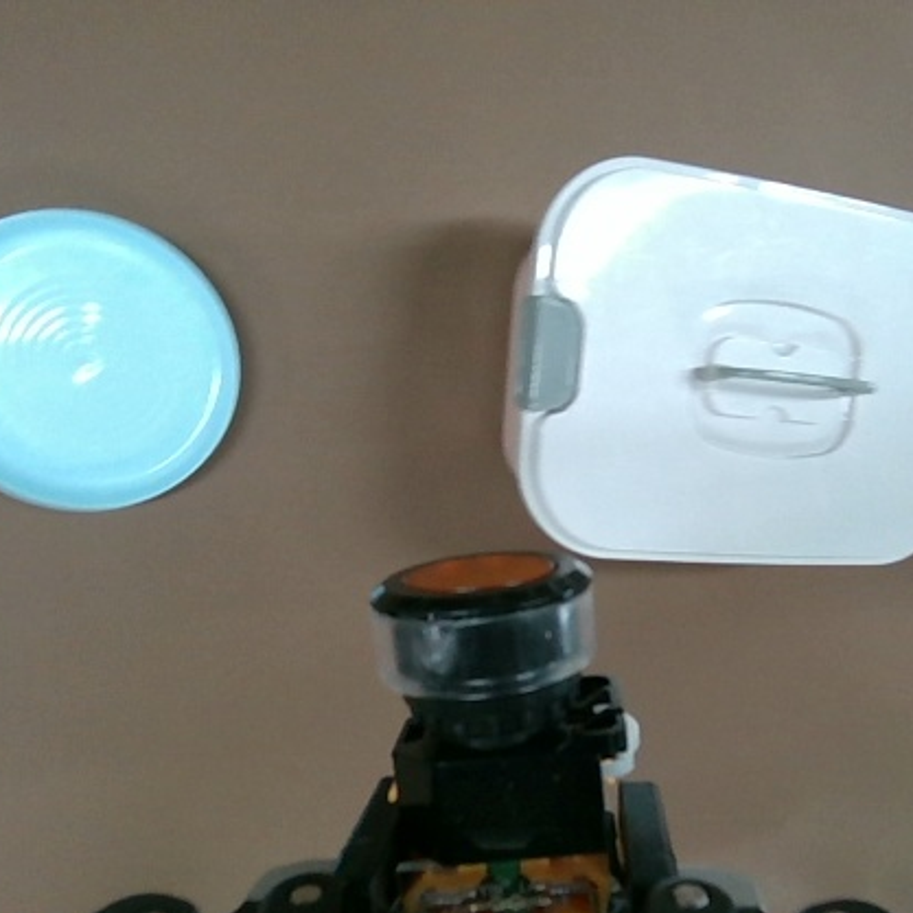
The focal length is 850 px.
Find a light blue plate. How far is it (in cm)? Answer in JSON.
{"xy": [73, 366], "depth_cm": 54.4}
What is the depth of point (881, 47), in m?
0.691
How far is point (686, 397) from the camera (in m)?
0.525
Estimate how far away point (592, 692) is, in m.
0.146
